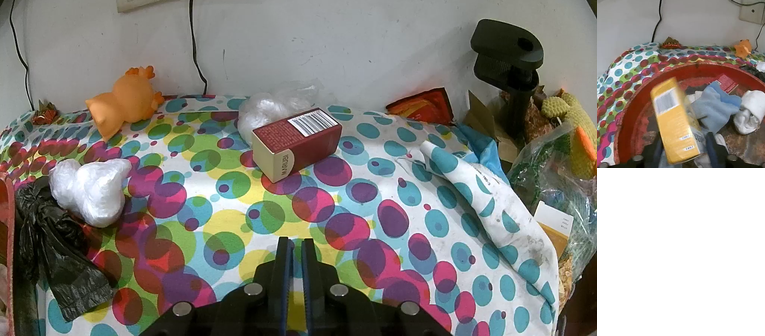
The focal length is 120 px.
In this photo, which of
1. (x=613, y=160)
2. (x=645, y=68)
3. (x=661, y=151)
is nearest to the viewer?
(x=661, y=151)

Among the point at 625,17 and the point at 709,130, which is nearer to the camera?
the point at 709,130

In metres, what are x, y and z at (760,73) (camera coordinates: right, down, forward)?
(0.192, -0.034, 0.248)

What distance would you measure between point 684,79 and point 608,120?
0.20 m

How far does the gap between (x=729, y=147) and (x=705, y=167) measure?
6.4cm

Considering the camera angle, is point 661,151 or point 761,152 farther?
point 761,152

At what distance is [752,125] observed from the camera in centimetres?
17.5

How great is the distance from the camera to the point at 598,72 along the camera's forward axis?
507 millimetres

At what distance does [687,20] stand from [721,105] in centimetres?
30.9

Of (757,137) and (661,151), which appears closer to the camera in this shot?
(661,151)

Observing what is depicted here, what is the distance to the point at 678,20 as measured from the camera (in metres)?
0.35

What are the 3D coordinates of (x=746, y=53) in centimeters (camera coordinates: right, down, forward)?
(20.1, -10.4, 32.5)

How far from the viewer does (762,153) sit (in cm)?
15.2

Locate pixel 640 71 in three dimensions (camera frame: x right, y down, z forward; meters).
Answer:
(-0.114, -0.038, 0.321)

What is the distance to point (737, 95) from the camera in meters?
0.25

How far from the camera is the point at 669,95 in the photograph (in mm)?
119

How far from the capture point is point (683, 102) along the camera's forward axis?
0.373 feet

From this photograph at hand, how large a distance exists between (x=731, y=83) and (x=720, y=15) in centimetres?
25.2

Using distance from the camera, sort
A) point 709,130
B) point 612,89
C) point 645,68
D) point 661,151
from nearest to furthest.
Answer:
point 661,151 → point 709,130 → point 612,89 → point 645,68

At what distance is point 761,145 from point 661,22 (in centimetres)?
43.0

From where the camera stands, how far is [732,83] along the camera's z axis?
216mm

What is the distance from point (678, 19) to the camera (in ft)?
1.15

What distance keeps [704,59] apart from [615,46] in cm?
34.5
